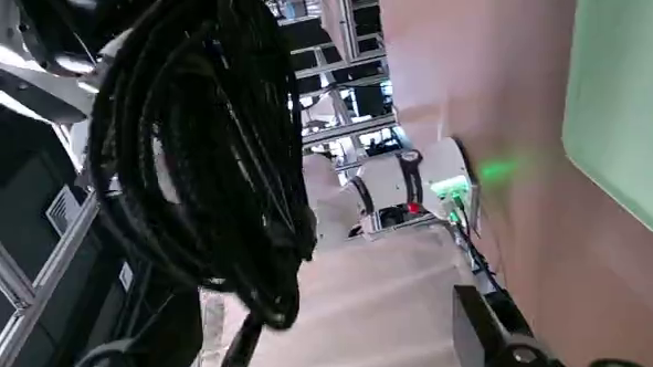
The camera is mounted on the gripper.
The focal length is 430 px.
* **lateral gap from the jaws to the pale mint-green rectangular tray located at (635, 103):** 29 centimetres to the right
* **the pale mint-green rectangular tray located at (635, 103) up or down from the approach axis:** up
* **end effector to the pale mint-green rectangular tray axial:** 28 centimetres
